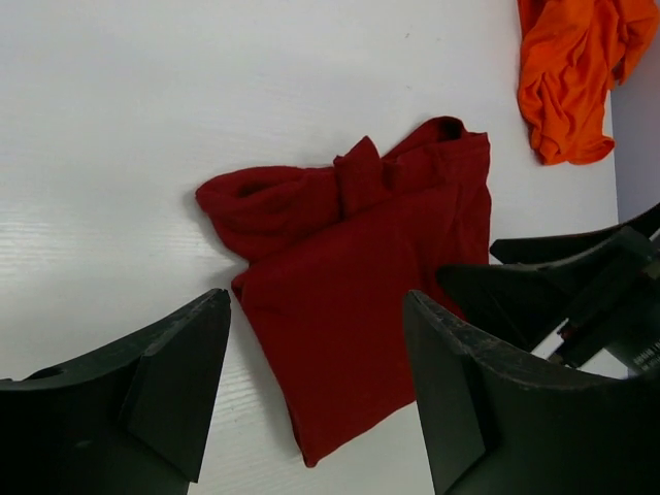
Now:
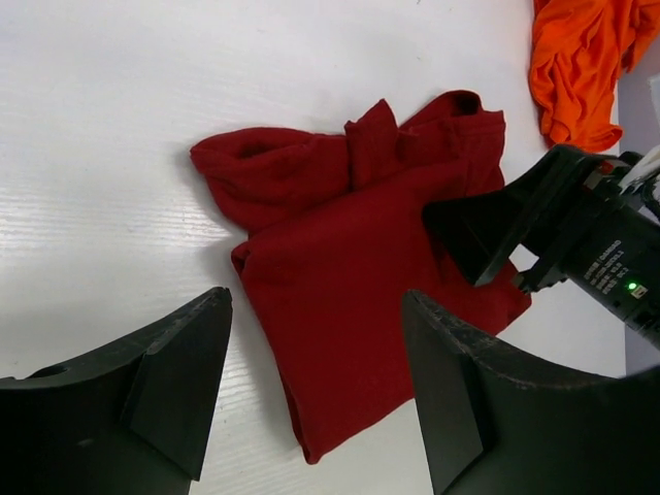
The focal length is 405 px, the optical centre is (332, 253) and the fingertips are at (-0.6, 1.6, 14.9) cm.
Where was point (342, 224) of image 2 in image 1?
[334, 250]
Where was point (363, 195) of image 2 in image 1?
[354, 222]
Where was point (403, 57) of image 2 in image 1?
[391, 88]
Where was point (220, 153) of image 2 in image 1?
[221, 193]
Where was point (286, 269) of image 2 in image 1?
[282, 294]
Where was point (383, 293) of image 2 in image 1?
[374, 311]
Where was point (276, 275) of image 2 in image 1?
[273, 300]
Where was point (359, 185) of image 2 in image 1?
[349, 213]
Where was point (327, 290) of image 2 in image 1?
[321, 311]
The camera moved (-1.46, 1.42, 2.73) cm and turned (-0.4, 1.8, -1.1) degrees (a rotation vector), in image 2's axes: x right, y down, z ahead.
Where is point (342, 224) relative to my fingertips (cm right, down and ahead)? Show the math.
In image 1: (334, 250)
Lens distortion: small
Corrected for the turn = (334, 250) rotated by (0.4, -1.8, 1.1) degrees = (321, 247)
Disparity in y = 247 - 224 = 23 px
Pixels from centre = 247 - 253 = -6 px
Depth = (focal length * move down - pixels from centre * move ahead) / disparity = (405 * 1.42 - (-6) * 2.73) / 23 = (575.1 - (-16.38)) / 23 = 591.48 / 23 = 25.7 cm
Right of the camera = (x - centre x) * depth / focal length = (342 - 332) * 25.7 / 405 = 0.6 cm
Down from the camera = (y - centre y) * depth / focal length = (224 - 253) * 25.7 / 405 = -1.8 cm
From the fingertips = (right, down, depth) - fingertips = (0.6, -1.8, 25.7) - (-0.6, 1.6, 14.9) = (1.2, -3.4, 10.8) cm
Between the fingers? no
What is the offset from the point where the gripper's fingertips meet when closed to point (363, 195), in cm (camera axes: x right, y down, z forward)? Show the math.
In image 1: (354, 222)
Lens distortion: small
Corrected for the turn = (354, 222) rotated by (0.4, -1.8, 1.1) degrees = (342, 220)
Disparity in y = 220 - 195 = 25 px
Pixels from centre = 220 - 253 = -33 px
Depth = (focal length * move down - pixels from centre * move ahead) / disparity = (405 * 1.42 - (-33) * 2.73) / 25 = (575.1 - (-90.09)) / 25 = 665.19 / 25 = 26.6 cm
Right of the camera = (x - centre x) * depth / focal length = (363 - 332) * 26.6 / 405 = 2.0 cm
Down from the camera = (y - centre y) * depth / focal length = (195 - 253) * 26.6 / 405 = -3.8 cm
From the fingertips = (right, down, depth) - fingertips = (2.0, -3.8, 26.6) - (-0.6, 1.6, 14.9) = (2.6, -5.4, 11.7) cm
Between the fingers? no
